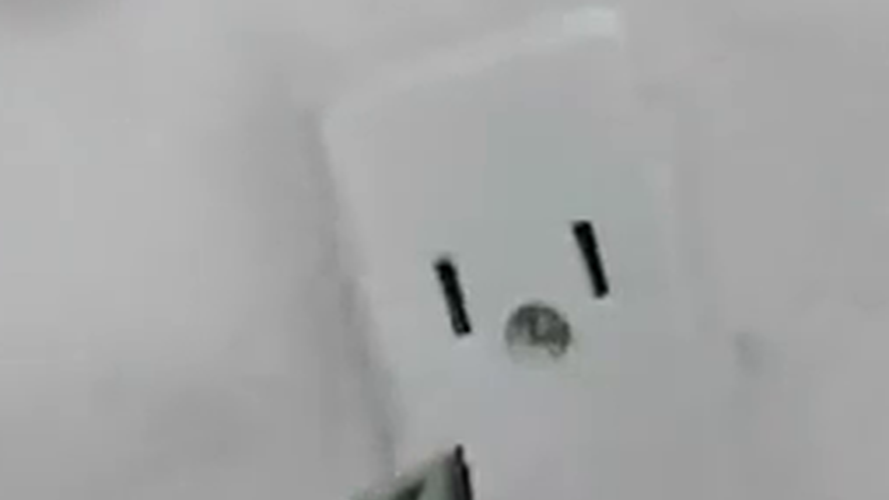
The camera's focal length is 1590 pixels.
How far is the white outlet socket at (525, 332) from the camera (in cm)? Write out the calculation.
Actual size ≈ 2.9 cm
Edge pixels: (384, 376), (692, 281)
Size in the image = √((692 − 384)² + (376 − 281)²) = 322 px
Distance from the camera = focal length × actual size ÷ size in the image = 1590 × 2.9 ÷ 322 = 14.3 cm
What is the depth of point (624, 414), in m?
0.141
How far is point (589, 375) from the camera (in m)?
0.141
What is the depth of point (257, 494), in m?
0.145
